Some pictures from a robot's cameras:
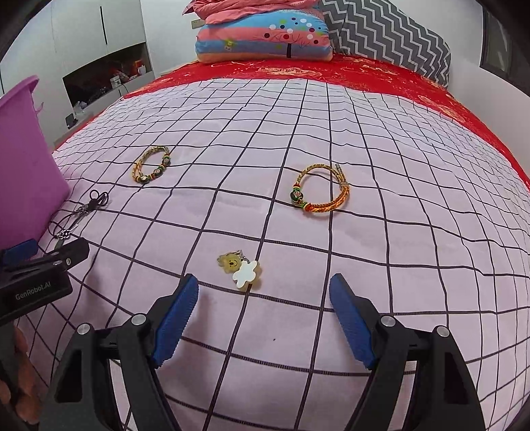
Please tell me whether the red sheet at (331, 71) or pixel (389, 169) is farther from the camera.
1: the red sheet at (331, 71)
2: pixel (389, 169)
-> 1
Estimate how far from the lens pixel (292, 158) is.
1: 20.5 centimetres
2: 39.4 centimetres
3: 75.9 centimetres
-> 1
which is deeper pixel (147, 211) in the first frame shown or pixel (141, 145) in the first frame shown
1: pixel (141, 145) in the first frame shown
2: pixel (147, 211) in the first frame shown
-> 1
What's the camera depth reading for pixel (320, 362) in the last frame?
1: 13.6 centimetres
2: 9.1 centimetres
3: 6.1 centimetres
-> 2
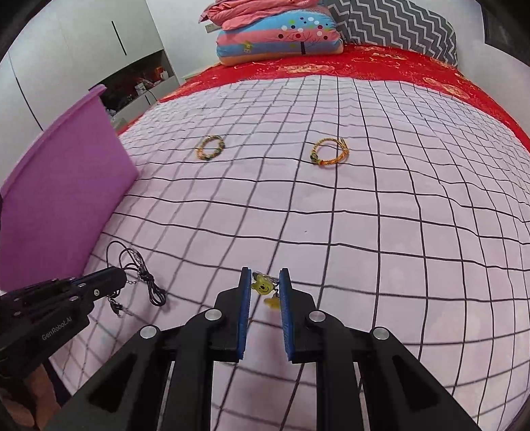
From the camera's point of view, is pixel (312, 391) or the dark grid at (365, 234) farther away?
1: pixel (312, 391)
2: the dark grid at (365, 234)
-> 2
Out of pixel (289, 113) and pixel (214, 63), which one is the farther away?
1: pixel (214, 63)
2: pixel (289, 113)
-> 1
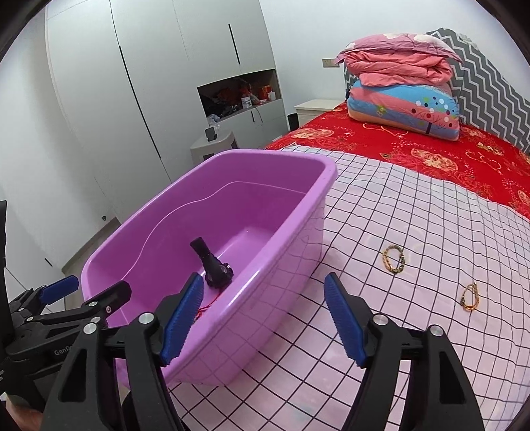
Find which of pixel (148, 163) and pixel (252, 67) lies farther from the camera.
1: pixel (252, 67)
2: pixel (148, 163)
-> 1
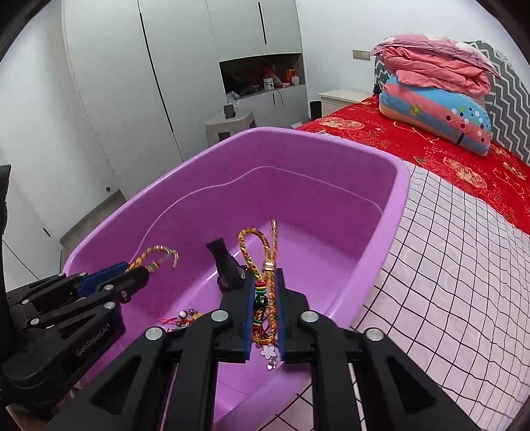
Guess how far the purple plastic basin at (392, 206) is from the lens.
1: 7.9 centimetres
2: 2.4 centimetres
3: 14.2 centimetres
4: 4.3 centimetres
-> 3
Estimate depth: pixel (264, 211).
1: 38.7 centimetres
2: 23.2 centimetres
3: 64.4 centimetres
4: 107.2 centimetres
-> 1
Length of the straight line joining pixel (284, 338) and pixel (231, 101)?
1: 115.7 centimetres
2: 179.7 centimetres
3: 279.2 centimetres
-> 2
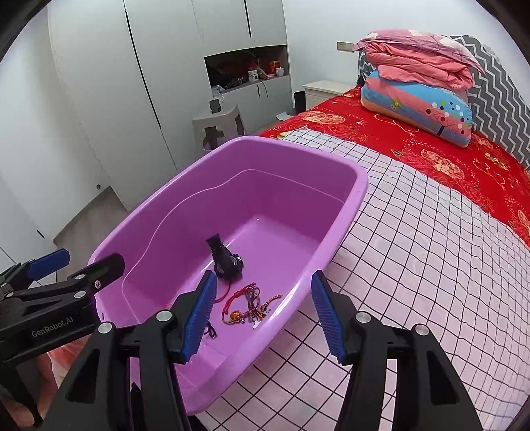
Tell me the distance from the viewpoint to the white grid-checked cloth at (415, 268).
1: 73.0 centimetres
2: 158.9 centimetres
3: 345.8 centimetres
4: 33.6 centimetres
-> 4
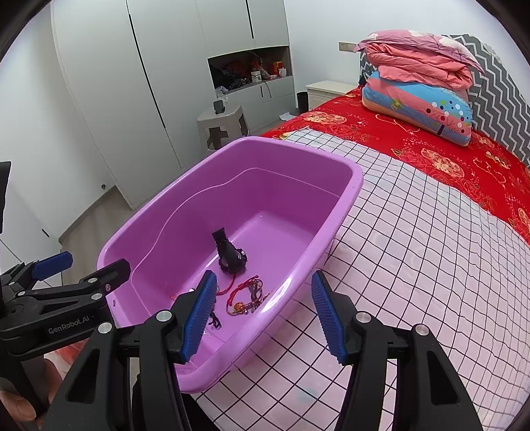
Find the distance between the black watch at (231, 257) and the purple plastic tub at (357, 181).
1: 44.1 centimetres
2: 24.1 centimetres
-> 2
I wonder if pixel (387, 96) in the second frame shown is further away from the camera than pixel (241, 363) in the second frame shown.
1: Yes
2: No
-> 1
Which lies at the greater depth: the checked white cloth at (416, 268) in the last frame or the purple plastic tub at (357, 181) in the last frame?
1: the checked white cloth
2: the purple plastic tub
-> 1
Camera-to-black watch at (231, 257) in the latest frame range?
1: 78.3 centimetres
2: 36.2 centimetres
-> 2
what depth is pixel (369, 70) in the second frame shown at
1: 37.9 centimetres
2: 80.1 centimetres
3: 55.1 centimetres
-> 3
